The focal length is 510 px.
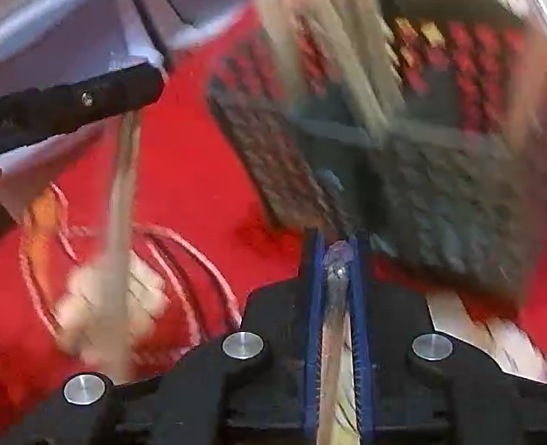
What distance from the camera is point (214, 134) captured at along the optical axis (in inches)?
17.11

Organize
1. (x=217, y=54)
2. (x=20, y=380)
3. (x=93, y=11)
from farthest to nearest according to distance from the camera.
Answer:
(x=93, y=11), (x=217, y=54), (x=20, y=380)

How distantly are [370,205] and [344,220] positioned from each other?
0.094 feet

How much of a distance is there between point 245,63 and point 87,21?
511 mm

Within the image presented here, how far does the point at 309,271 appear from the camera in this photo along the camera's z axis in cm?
10.3

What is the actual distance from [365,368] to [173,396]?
0.030m

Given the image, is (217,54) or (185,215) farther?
(217,54)

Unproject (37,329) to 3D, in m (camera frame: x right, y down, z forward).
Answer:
(-0.177, 0.087, 0.347)

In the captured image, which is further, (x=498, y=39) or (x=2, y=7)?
(x=2, y=7)

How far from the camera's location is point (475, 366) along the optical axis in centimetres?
7.2

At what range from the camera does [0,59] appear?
23.76 inches

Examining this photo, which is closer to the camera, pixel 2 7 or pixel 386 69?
pixel 386 69

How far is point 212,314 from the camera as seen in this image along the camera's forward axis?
1.006 feet

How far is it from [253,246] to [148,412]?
25.6 centimetres

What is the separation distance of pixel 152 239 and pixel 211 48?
291 millimetres

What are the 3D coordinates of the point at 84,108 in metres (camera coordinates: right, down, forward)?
(-0.076, -0.042, 0.188)

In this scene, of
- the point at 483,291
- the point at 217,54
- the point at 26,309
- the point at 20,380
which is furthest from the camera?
the point at 217,54

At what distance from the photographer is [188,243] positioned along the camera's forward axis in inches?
13.85

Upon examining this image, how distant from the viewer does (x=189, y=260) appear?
0.344m

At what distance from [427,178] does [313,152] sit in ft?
0.204

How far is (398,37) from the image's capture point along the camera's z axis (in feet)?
0.800

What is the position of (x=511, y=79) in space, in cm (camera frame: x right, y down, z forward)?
(11.4, -6.6, 21.7)

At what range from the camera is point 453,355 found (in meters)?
0.076
